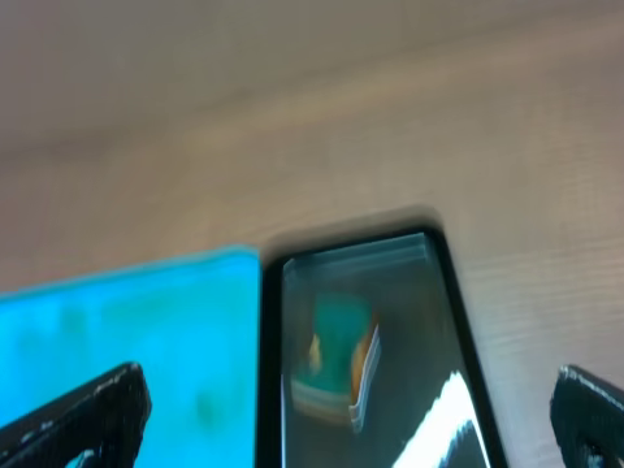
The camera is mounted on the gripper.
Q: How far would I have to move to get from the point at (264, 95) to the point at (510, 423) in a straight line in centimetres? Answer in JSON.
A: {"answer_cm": 55.7}
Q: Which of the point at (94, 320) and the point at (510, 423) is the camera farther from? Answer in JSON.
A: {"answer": "point at (94, 320)"}
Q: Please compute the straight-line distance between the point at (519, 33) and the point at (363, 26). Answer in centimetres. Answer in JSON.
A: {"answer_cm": 22.3}
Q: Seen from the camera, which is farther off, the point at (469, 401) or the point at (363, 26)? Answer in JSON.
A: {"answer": "point at (363, 26)"}
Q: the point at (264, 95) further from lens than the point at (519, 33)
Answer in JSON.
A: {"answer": true}
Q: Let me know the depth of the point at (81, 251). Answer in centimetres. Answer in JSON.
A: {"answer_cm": 59.3}
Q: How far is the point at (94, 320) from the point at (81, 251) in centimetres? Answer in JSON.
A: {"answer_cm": 12.6}
